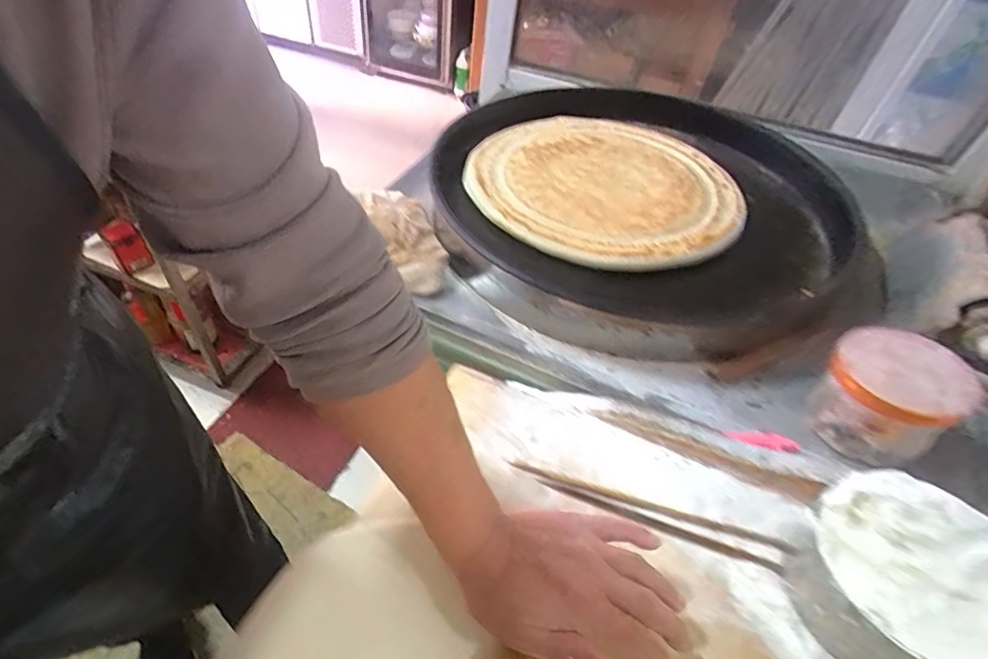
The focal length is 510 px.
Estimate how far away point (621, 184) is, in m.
0.723
